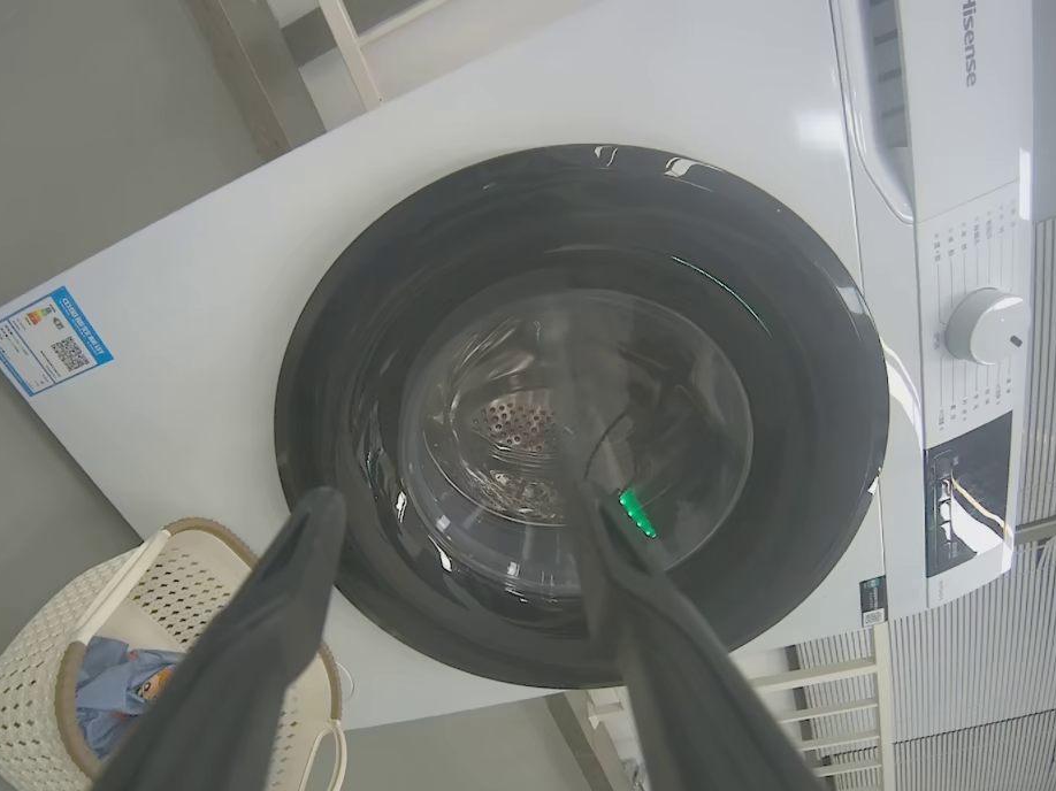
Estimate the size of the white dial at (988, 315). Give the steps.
Real size ≈ 5.5 cm
Endpoints: (976, 364), (995, 289)
Apparent size = √((995 - 976)² + (364 - 289)²) = 77 px
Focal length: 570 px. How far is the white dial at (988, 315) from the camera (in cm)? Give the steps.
Distance = focal length · real size / apparent size = 570 · 5.5 / 77 = 40.7 cm
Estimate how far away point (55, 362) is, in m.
0.453
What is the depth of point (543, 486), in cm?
54.8
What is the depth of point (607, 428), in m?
0.508
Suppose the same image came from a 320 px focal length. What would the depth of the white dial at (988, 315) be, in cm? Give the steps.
Distance = focal length · real size / apparent size = 320 · 5.5 / 77 = 22.9 cm
